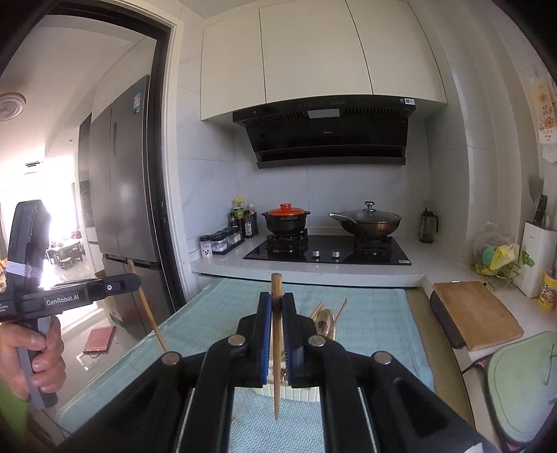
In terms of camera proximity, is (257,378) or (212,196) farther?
(212,196)

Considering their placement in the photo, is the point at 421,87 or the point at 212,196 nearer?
the point at 421,87

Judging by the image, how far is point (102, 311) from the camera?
5.524ft

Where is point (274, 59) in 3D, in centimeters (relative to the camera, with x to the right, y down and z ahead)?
(-0.4, -88.3, 76.0)

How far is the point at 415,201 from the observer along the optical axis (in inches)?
42.01

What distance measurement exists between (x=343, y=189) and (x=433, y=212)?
570mm

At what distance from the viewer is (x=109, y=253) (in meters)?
1.19

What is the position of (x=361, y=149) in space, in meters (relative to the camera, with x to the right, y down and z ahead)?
(0.467, -0.495, 1.018)

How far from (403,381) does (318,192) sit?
1.27m

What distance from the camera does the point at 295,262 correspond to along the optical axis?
0.89 metres

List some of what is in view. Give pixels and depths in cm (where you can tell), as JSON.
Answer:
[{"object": "spoon", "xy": [326, 322]}, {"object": "wooden cutting board", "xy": [477, 314]}, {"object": "lighter wooden chopstick", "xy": [276, 331]}, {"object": "fridge", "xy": [122, 174], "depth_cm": 93.7}]

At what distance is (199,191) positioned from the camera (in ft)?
3.36

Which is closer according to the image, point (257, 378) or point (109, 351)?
point (257, 378)

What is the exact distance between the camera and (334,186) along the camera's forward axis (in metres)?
1.22

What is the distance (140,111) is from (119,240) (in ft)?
2.59

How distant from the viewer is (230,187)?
1.32 m

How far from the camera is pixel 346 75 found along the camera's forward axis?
2.280 ft

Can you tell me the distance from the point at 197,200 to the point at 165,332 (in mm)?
672
